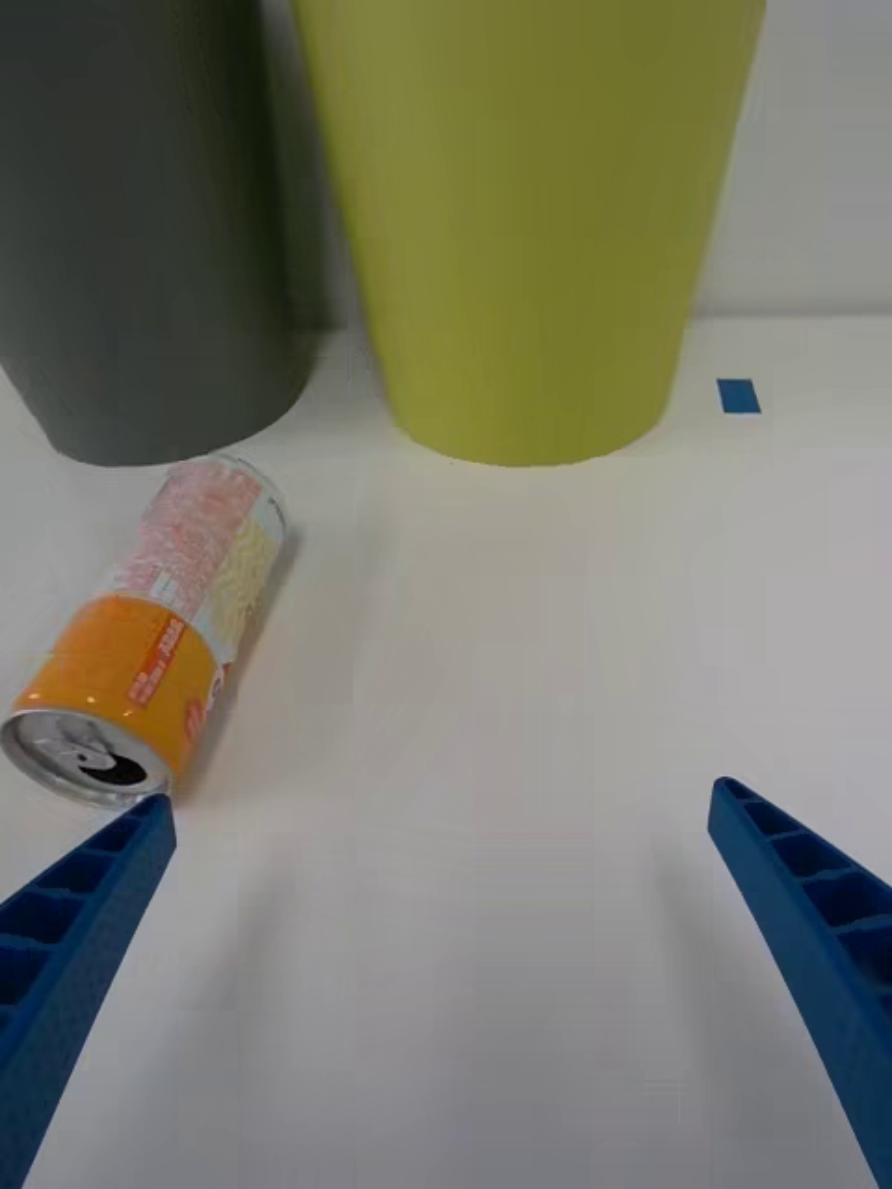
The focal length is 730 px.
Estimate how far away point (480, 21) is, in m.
0.23
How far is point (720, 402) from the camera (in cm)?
39.2
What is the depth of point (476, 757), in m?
0.24
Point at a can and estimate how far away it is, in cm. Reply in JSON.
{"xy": [129, 692], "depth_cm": 21.0}
